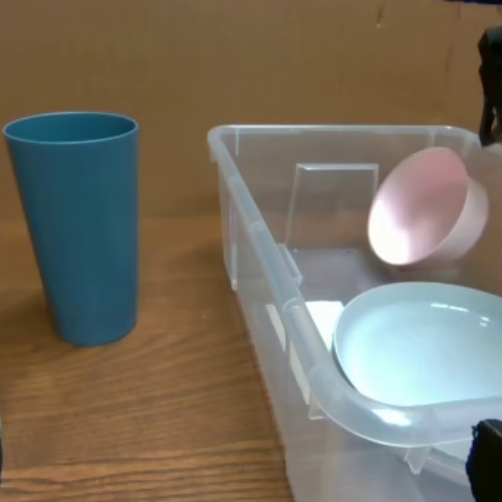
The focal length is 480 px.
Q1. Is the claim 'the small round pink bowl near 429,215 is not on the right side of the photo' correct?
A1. No

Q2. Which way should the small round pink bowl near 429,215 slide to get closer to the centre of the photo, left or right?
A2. Left

